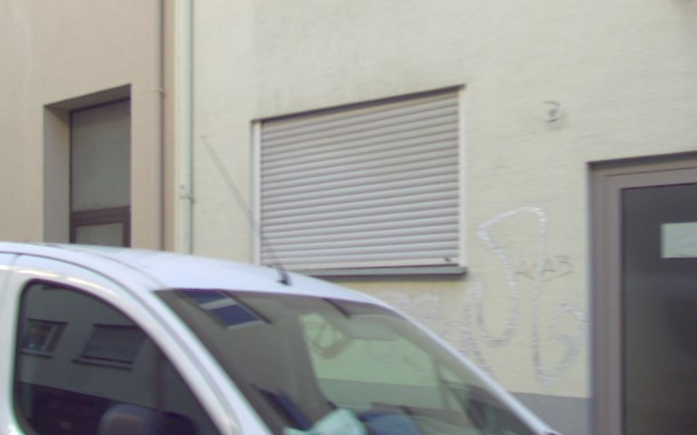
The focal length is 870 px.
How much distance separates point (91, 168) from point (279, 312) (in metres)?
7.53

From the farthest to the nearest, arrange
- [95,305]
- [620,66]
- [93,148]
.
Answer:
[93,148] → [620,66] → [95,305]

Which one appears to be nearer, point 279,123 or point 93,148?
point 279,123

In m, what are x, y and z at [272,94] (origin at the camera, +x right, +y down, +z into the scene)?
(-0.65, -1.01, 7.49)

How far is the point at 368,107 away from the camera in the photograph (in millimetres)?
6971

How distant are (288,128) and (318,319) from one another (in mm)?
4833

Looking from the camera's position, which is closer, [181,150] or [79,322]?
[79,322]

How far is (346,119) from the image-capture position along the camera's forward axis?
7112mm

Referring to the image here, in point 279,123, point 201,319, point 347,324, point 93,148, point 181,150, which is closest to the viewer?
point 201,319

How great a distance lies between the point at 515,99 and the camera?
20.3ft

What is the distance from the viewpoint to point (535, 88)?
611 cm

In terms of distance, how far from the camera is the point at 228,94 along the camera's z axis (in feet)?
25.6

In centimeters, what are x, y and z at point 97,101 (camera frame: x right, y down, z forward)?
(-270, -121, 933)

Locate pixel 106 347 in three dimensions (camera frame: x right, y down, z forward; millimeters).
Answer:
(-910, 475, 3209)

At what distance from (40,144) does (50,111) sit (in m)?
0.38

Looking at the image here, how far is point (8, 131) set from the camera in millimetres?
9902

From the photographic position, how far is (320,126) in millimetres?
7274

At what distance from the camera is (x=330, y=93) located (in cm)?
713

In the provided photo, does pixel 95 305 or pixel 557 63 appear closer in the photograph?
pixel 95 305

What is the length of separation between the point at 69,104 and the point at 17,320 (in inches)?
282

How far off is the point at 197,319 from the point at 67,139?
7895 millimetres

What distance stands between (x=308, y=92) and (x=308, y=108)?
137 mm

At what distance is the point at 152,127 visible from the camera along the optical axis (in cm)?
819
